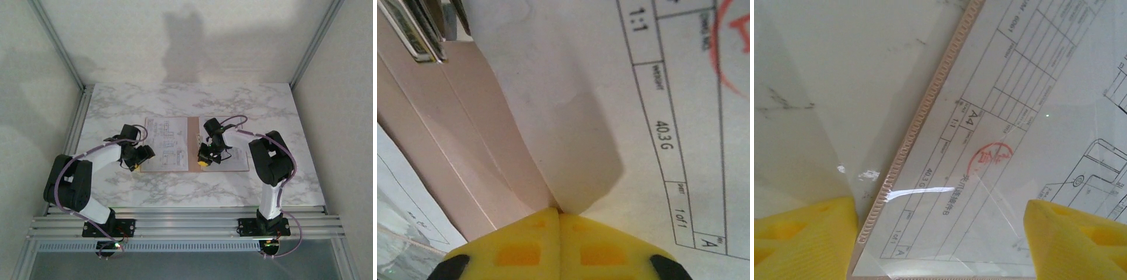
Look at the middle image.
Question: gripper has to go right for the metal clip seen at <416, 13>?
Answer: nope

